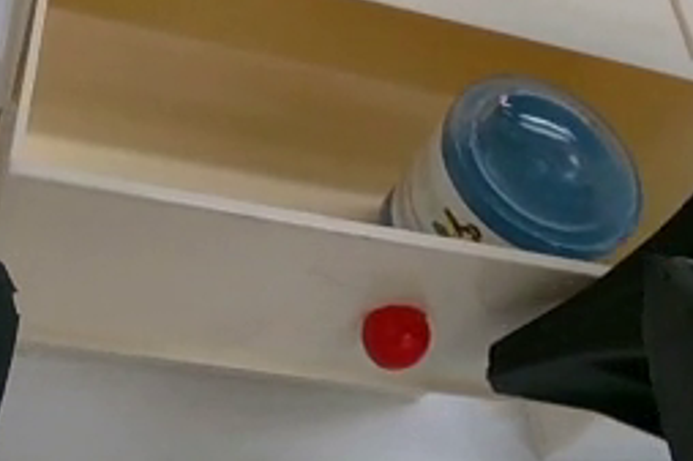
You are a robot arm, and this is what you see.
If a finger tracing straight across the picture must touch the blue-lidded jar before the red knob, does it start from the left or right?
Answer: Right.
Were the wrist camera rolled upside down about its lens axis, would the blue-lidded jar show up to the right or left of the red knob?
Answer: Left.
If someone viewed this photo upside down, would the blue-lidded jar look higher than the red knob to them?
Answer: No.
